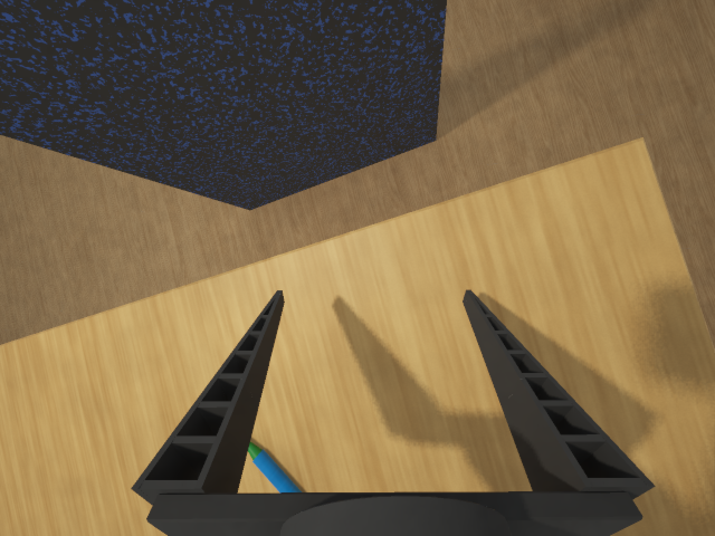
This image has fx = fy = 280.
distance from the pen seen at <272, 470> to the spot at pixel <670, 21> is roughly 136.5 cm
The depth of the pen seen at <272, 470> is 19.9 cm.
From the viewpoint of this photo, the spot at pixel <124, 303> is 125.3 cm away.
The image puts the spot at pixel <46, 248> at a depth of 136.3 cm.
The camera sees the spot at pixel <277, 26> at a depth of 40.2 cm.
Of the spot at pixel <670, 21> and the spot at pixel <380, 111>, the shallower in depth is the spot at pixel <380, 111>.
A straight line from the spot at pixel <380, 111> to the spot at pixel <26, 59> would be 58.2 cm long.
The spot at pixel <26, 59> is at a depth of 35.6 cm.
